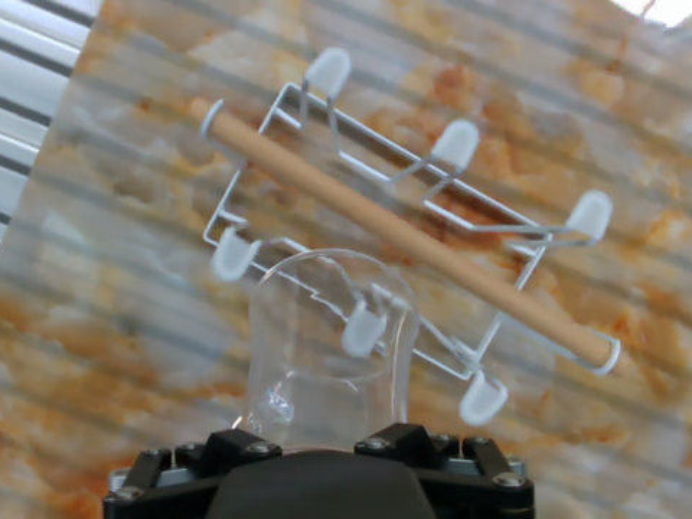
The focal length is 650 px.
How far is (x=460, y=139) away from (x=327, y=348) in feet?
0.565

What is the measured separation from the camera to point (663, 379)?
1.740 ft

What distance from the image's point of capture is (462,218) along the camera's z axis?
51.2 centimetres

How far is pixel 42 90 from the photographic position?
490 mm

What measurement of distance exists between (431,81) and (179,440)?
0.343m

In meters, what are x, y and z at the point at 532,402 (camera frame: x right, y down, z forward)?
(0.149, 0.114, 0.525)

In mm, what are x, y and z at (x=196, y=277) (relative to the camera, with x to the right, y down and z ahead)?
(-116, 14, 504)

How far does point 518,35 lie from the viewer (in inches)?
20.05

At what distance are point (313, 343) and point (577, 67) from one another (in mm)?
296

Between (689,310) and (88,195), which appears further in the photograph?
(689,310)

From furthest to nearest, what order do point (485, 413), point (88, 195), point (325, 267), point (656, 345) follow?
point (656, 345) > point (88, 195) > point (325, 267) > point (485, 413)

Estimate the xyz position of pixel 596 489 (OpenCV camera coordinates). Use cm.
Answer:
(20.1, 18.5, 53.2)

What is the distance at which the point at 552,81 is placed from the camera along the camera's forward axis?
1.683ft

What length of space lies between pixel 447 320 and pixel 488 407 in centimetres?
16.6

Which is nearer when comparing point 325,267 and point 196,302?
point 325,267

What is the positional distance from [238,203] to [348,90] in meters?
0.122

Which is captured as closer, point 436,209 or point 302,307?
point 302,307

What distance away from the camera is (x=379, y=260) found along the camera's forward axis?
51.0 cm

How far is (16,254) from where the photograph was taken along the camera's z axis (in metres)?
0.494

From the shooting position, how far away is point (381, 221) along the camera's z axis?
319mm

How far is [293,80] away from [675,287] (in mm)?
342

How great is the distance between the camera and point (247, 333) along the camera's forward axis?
508 mm

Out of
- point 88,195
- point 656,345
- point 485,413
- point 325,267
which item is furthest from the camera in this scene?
point 656,345
